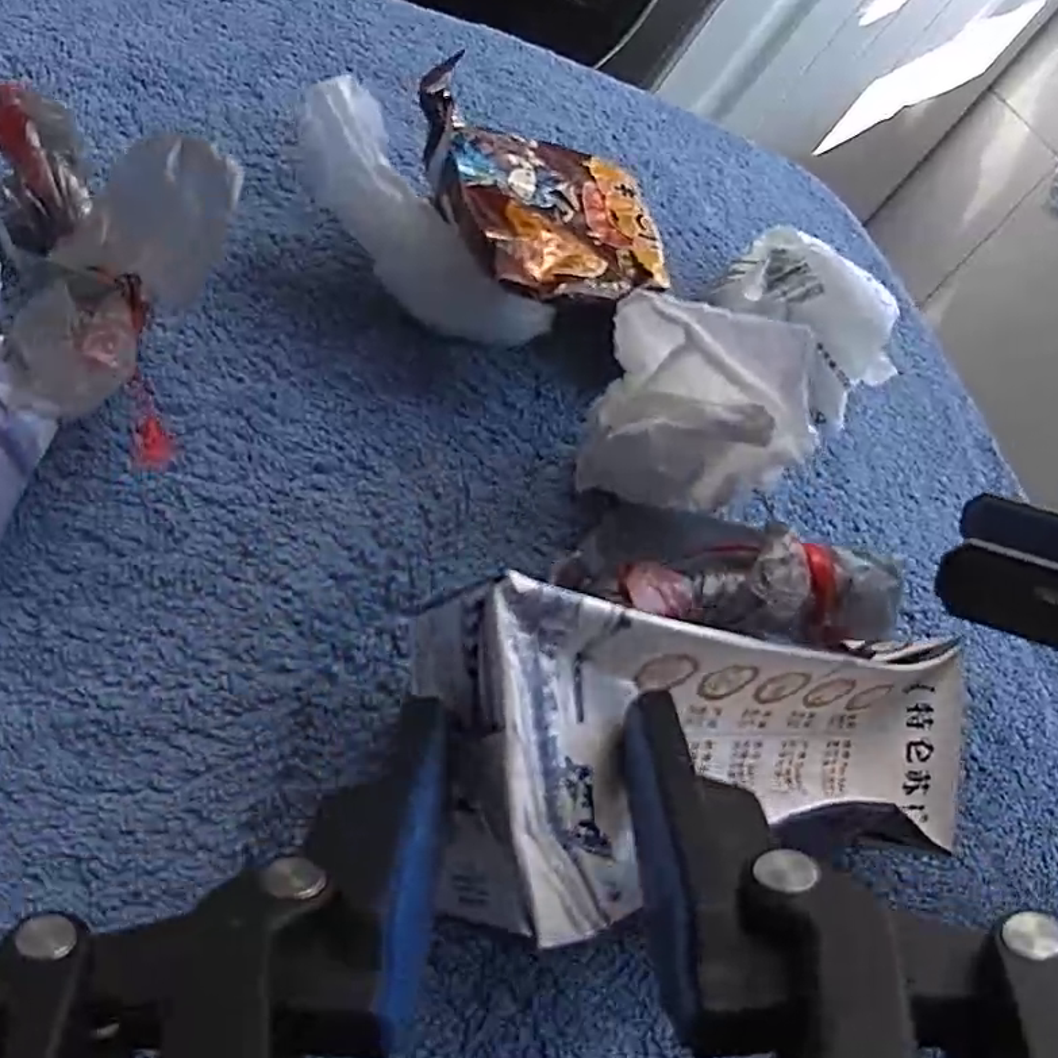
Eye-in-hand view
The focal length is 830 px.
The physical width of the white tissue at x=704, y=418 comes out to 4.9 cm.
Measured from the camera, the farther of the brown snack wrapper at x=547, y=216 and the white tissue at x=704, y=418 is the brown snack wrapper.
